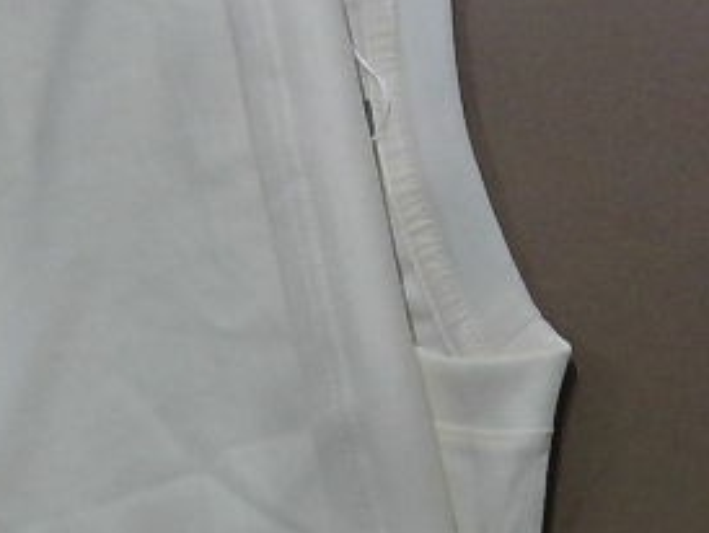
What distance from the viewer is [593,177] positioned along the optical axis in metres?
0.322

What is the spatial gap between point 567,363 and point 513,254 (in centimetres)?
3.5

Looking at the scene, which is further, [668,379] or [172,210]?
[172,210]

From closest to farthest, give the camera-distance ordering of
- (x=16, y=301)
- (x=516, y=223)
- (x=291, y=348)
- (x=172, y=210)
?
(x=516, y=223)
(x=291, y=348)
(x=172, y=210)
(x=16, y=301)

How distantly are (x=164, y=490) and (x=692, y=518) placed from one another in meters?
0.165

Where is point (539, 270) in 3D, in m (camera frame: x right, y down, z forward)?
(0.051, 0.001, 0.326)

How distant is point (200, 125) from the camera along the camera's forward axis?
38.4 cm

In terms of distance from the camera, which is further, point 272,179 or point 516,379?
point 272,179

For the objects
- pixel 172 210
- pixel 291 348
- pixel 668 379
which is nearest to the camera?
pixel 668 379

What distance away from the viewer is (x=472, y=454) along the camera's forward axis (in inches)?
12.82

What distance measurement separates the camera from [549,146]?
33.0 centimetres

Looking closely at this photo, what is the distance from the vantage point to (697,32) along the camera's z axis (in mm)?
314

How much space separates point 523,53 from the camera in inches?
13.27

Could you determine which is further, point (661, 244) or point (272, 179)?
point (272, 179)

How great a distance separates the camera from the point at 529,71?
0.336 metres

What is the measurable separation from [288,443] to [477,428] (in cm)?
6.1

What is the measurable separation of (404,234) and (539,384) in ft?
0.199

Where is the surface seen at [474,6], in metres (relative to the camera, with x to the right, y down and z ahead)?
(0.035, -0.074, 0.347)

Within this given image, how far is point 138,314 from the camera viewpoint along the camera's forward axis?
1.273 ft

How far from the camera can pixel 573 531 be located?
0.311 metres

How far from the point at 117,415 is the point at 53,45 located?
0.128 m

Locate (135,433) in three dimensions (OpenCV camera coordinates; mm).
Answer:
(-69, 53, 383)

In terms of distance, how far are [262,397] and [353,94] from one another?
94 millimetres
